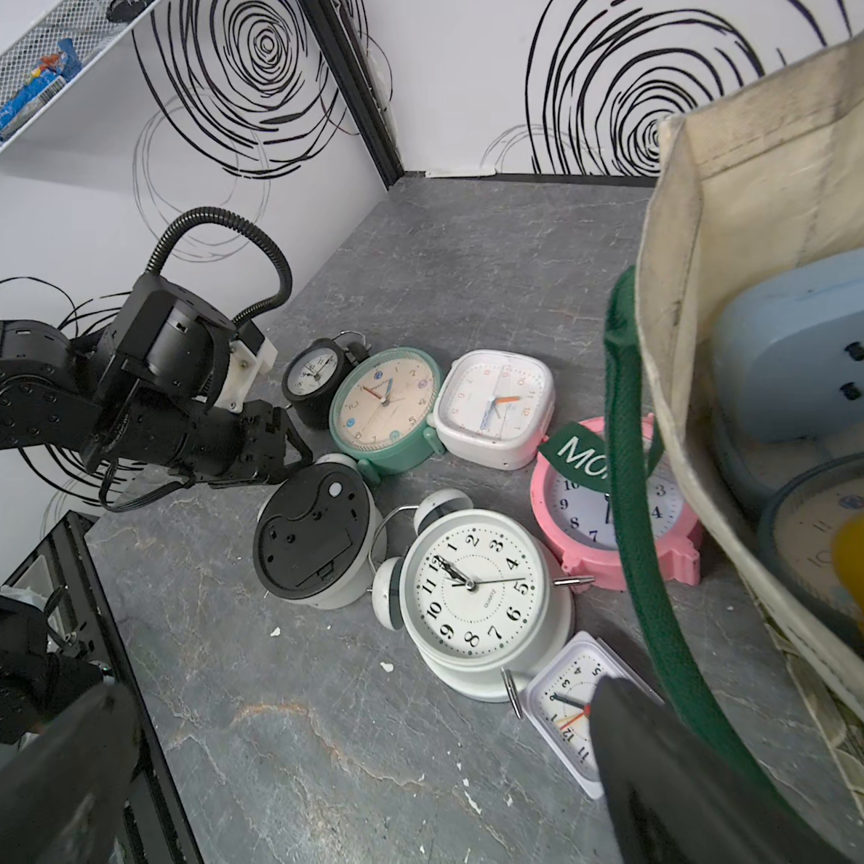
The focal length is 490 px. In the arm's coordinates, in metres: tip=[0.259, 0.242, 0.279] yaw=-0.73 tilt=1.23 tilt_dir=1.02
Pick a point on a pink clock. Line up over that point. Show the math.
Pink clock: pixel (572, 510)
Going straight down, the gripper lands at: (583, 827)
Offset right in the image: about 0.043 m, after correcting for the viewing angle (in raw pixels, the point is left of the landing spot)
Offset up in the image: about 0.165 m
Image right, in the arm's axes = (cos(yaw), sin(yaw)) = (cos(-0.73), sin(-0.73)) = (0.745, -0.667)
Image up, in the arm's axes = (-sin(yaw), cos(yaw)) = (0.667, 0.745)
Move = offset right * image right + offset up * image up = 0.043 * (0.745, -0.667) + 0.165 * (0.667, 0.745) = (0.142, 0.094) m
Goal = tip + move = (0.259, 0.242) + (0.142, 0.094) = (0.401, 0.336) m
Length of the move = sqrt(0.142^2 + 0.094^2) = 0.170 m
Already lined up (within 0.02 m)? 0.170 >= 0.02, so no
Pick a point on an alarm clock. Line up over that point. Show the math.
Alarm clock: pixel (383, 401)
Going straight down, the gripper lands at: (583, 827)
Offset right in the image: about -0.096 m
Offset up in the image: about 0.316 m
Image right, in the arm's axes = (cos(yaw), sin(yaw)) = (cos(-0.73), sin(-0.73)) = (0.745, -0.667)
Image up, in the arm's axes = (-sin(yaw), cos(yaw)) = (0.667, 0.745)
Move = offset right * image right + offset up * image up = -0.096 * (0.745, -0.667) + 0.316 * (0.667, 0.745) = (0.139, 0.299) m
Goal = tip + move = (0.259, 0.242) + (0.139, 0.299) = (0.398, 0.541) m
Length of the move = sqrt(0.139^2 + 0.299^2) = 0.330 m
Already lined up (within 0.02 m)? 0.330 >= 0.02, so no
